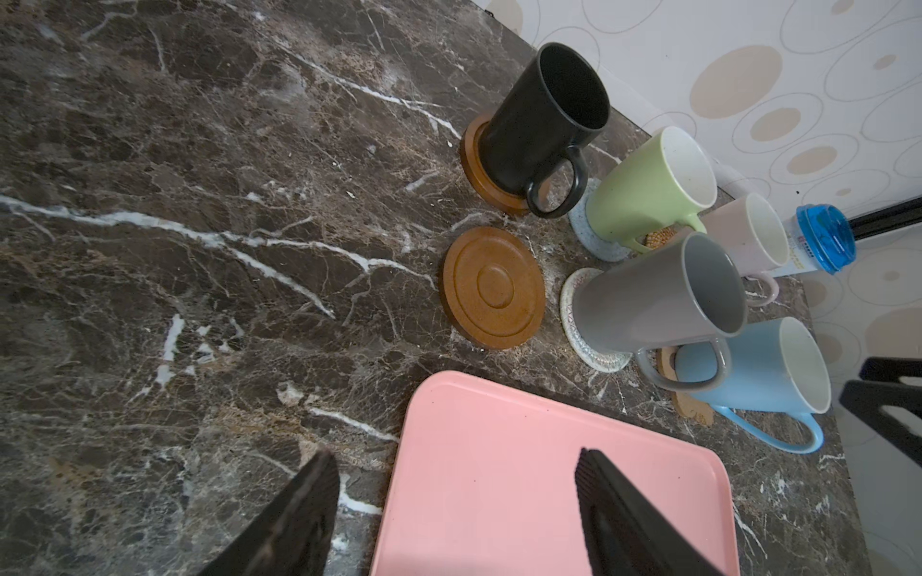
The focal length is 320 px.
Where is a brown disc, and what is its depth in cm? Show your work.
Position in the image: (491, 272)
Edge pixels: (487, 347), (499, 229)
Apparent size = √((499 - 487)² + (347 - 229)²) = 119 px
Real size ≈ 10.8 cm
Depth = focal length × real size / apparent size = 320 × 10.8 / 119 = 29.0 cm
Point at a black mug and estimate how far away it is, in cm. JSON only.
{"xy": [549, 118], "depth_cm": 25.7}
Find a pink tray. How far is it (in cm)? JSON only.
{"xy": [481, 510], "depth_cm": 24.3}
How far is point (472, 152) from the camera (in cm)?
32.6
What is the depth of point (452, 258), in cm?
28.2
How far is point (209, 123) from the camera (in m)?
0.236
